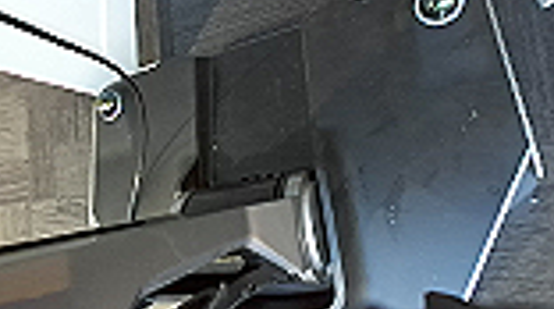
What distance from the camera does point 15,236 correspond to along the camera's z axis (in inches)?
39.78

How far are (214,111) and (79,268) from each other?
437 mm

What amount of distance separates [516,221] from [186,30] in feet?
2.900

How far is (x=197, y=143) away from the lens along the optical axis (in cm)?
49.9

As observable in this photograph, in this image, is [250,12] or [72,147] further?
[72,147]

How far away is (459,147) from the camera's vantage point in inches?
14.48

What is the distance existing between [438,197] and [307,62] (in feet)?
0.834

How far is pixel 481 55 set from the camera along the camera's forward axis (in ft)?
1.233

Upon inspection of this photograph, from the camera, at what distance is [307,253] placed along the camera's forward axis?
1.066 feet

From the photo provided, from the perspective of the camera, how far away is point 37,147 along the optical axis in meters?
0.990

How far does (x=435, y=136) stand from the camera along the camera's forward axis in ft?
1.243

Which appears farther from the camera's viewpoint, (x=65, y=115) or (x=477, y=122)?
(x=65, y=115)

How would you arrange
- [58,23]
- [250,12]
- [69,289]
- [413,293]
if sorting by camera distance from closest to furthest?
[69,289]
[413,293]
[58,23]
[250,12]

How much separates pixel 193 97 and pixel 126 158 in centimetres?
16.6

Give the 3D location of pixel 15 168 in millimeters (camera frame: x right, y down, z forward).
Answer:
(-878, 48, 1020)

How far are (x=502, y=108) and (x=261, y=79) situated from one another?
338 mm

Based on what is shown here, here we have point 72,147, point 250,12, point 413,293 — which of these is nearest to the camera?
point 413,293

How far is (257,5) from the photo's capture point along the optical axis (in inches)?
31.03

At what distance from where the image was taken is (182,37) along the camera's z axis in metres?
0.856

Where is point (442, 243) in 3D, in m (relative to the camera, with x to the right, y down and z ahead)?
(0.189, 0.102, 0.356)

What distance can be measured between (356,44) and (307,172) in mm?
200

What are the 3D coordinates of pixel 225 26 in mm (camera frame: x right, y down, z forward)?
(-136, -337, 815)

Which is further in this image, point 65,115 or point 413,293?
point 65,115
